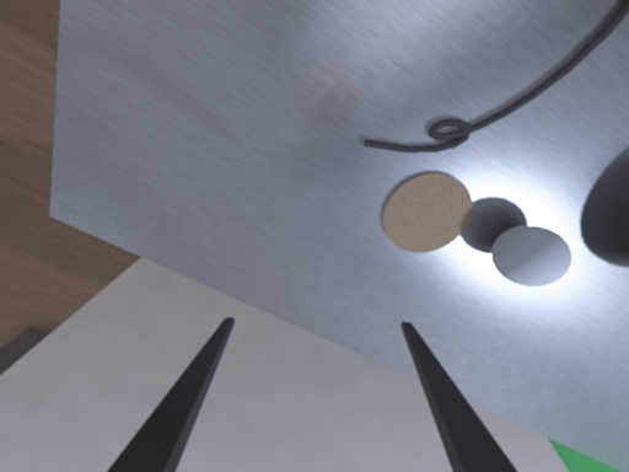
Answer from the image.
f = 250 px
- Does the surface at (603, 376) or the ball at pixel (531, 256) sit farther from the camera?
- The surface at (603, 376).
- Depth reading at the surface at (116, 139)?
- 251 mm.
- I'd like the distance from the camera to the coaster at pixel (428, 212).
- 265 mm.
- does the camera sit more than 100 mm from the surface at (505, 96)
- Yep.
